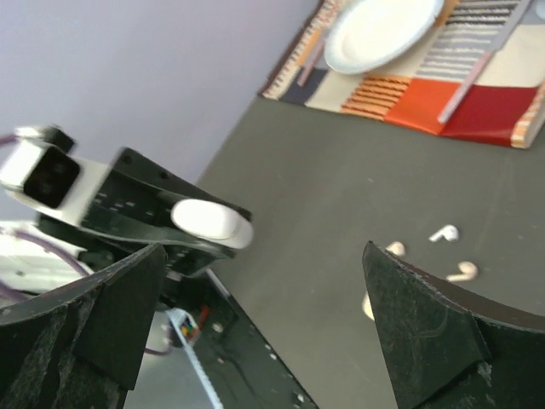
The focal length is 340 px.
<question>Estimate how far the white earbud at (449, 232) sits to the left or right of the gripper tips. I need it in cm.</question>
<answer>right 21.2 centimeters</answer>
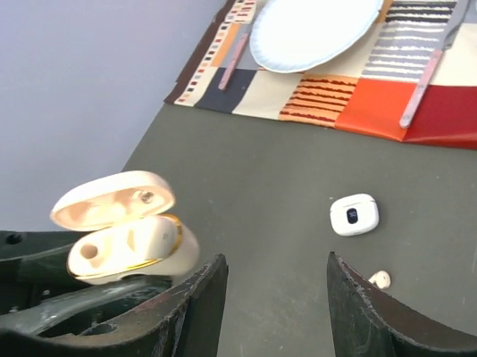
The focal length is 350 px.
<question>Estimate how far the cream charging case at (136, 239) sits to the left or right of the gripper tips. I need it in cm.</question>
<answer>left 5.7 centimeters</answer>
